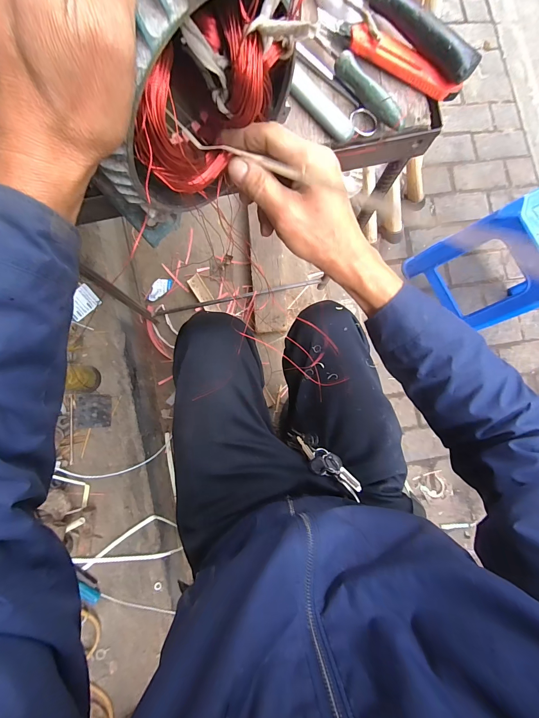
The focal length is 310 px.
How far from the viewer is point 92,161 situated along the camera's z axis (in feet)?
0.583

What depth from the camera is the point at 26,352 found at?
7.17 inches

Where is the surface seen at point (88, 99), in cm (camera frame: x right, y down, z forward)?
(-9.0, -12.9, 15.4)

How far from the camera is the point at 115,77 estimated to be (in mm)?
152

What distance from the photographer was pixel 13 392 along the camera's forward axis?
183mm

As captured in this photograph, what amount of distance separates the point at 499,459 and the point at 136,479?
727 millimetres

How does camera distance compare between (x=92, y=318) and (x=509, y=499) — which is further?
(x=92, y=318)

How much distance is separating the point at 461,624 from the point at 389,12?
569mm

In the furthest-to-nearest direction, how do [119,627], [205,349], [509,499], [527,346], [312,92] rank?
1. [527,346]
2. [119,627]
3. [205,349]
4. [312,92]
5. [509,499]

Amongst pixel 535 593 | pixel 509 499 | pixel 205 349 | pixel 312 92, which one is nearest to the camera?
pixel 535 593

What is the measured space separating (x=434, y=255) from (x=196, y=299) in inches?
32.77

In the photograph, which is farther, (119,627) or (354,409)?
(119,627)

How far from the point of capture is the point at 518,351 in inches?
46.23

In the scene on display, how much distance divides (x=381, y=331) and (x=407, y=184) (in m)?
1.078

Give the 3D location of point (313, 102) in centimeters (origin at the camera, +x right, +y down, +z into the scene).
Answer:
(5.0, -28.8, 34.7)

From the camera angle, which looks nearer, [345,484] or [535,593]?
[535,593]

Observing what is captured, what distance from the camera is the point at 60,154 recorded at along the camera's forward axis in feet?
0.548

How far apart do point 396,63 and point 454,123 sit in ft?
4.508

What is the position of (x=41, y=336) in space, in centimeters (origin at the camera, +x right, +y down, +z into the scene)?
(-13.7, -1.3, 18.5)

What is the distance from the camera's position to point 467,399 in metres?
0.278

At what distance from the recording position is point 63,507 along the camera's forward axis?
0.663 m

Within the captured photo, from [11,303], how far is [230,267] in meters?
0.831

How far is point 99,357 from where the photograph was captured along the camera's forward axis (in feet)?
2.443
